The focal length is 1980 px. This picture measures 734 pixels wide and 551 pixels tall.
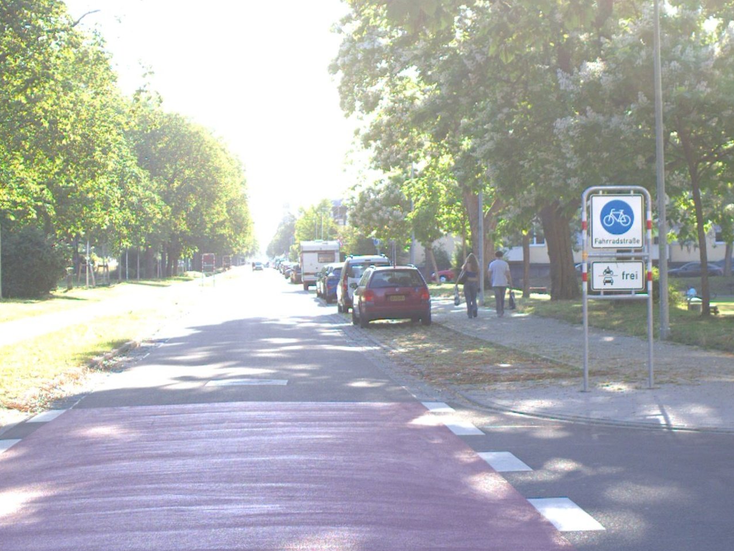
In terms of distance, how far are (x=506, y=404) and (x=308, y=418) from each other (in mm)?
2770

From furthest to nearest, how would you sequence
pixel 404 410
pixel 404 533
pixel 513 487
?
pixel 404 410, pixel 513 487, pixel 404 533

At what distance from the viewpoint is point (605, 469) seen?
45.4 feet

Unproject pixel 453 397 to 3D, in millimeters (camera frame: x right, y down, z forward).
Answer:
(961, 1346, 22126)

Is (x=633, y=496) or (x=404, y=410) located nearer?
(x=633, y=496)

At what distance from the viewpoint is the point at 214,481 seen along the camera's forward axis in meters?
13.7

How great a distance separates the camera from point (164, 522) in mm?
11533

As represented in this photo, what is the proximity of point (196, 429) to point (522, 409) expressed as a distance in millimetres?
3774

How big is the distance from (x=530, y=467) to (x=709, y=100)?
24169 millimetres

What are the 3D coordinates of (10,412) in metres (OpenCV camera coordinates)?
(-3.68, 1.40, 20.37)

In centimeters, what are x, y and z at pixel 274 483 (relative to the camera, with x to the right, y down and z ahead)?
(-63, 140, 1345)

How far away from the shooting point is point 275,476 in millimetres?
13905

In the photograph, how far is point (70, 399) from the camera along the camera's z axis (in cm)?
2232

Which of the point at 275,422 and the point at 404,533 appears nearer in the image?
the point at 404,533

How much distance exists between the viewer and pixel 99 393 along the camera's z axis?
77.1 feet

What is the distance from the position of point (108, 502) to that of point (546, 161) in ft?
127

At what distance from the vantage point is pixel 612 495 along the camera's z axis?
40.1 ft

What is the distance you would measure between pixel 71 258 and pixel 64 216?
12.7 feet

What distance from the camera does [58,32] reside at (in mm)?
36826

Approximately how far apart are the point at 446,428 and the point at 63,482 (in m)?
4.56

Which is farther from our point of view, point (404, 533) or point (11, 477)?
point (11, 477)

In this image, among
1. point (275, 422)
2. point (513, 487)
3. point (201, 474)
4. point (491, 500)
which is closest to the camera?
point (491, 500)

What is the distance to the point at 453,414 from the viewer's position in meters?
19.6
